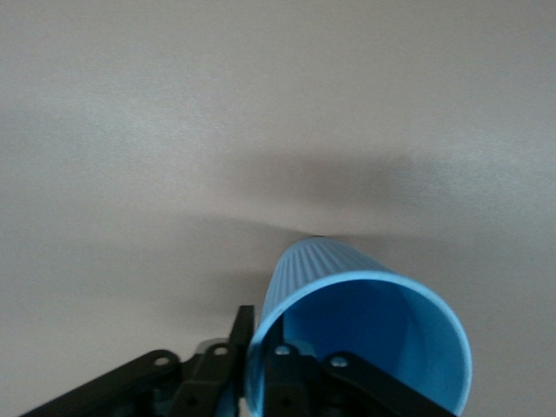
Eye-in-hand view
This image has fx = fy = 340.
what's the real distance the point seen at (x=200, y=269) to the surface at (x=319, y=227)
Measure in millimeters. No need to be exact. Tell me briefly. roughly 80 millimetres
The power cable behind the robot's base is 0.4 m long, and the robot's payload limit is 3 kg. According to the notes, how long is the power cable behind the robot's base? The power cable is 0.4 m long.
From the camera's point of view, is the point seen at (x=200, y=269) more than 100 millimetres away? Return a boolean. True
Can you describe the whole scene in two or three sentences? A light blue cup with a ribbed outside is at the bottom of the view, next to the black fingers of a gripper. Behind it is a plain, pale grey surface with soft shadows and a slight sheen.
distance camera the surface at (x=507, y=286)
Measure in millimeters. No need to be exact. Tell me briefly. The depth is 220 millimetres.
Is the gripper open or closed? Closed on the cup's side
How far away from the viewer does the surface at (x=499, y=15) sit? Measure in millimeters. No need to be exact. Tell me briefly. The surface at (x=499, y=15) sits about 191 millimetres away.
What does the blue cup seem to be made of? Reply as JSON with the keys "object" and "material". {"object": "blue cup", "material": "plastic"}
